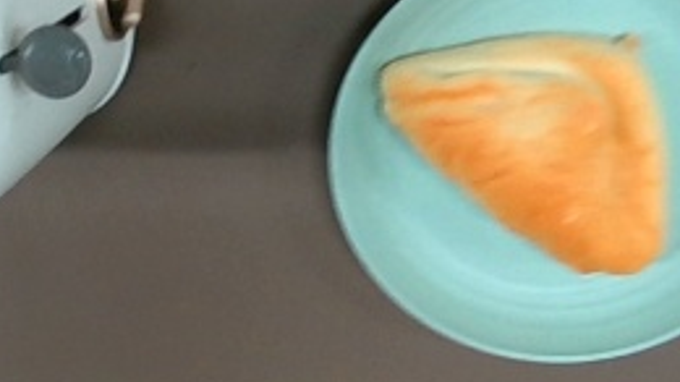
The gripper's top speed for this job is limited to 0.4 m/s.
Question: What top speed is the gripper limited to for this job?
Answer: The gripper is limited to a top speed of 0.4 m/s.

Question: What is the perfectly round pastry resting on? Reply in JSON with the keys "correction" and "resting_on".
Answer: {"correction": "The pastry is roughly triangular, not round.", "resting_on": "a plate"}

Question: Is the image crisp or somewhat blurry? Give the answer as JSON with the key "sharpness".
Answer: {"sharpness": "somewhat blurry"}

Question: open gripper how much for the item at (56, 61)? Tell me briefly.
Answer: Probably around 2.4 centimeters.

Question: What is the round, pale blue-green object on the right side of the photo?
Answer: It is a plate, partly cut off by the edge of the photo.

